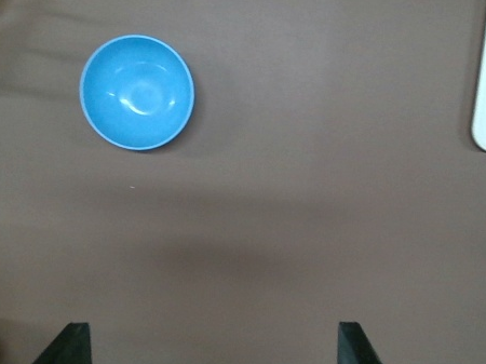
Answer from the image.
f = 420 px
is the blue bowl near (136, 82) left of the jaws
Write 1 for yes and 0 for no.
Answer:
1
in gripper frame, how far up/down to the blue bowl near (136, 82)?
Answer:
It's 0.144 m up in the gripper's frame.
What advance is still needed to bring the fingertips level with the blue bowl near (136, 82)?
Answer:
0.376 m in the pointing direction.
